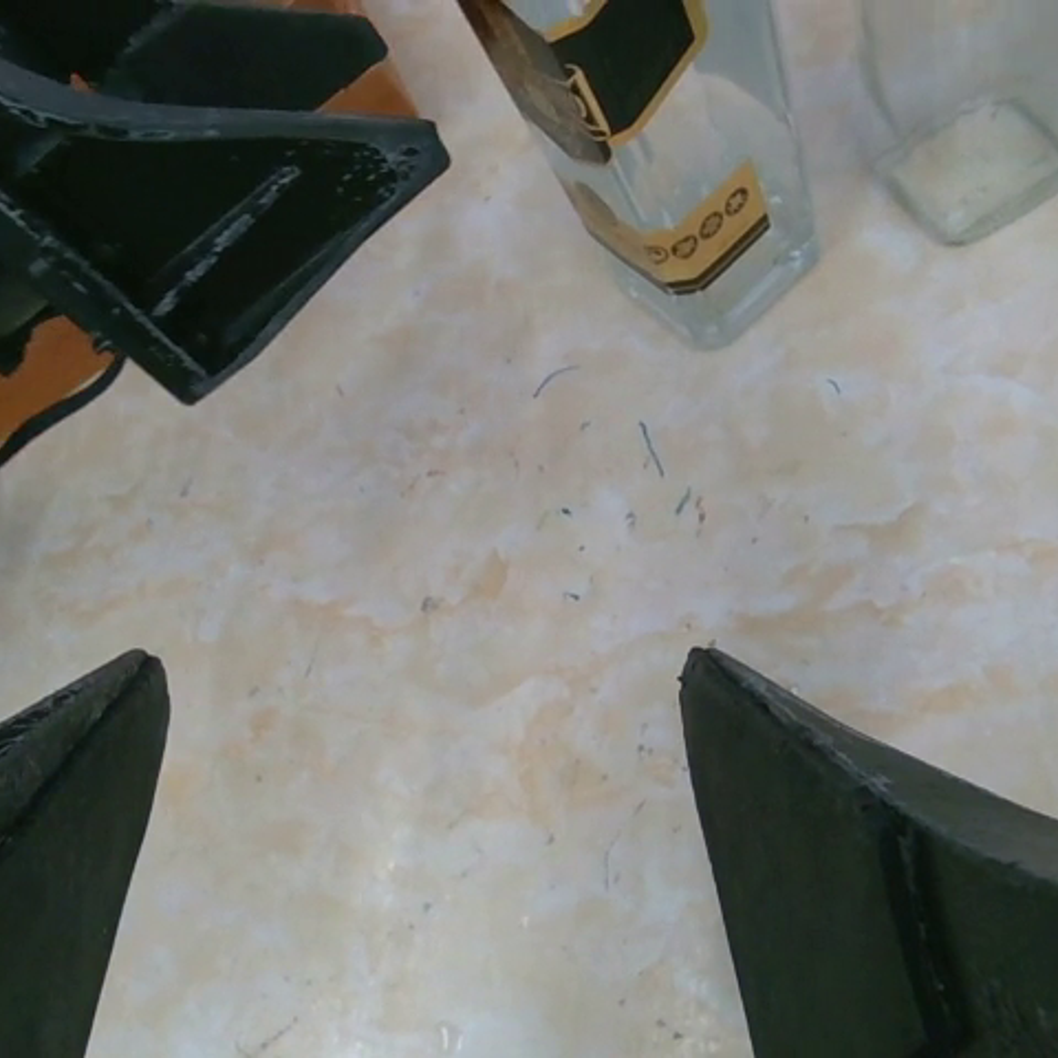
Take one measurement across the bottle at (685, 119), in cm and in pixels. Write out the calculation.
Real size ≈ 7.2 cm
Endpoints: (565, 188), (780, 66)
Apparent size = √((780 - 565)² + (188 - 66)²) = 247 px
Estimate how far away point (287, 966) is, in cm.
34.6
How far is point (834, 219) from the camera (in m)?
0.354
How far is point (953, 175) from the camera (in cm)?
33.7
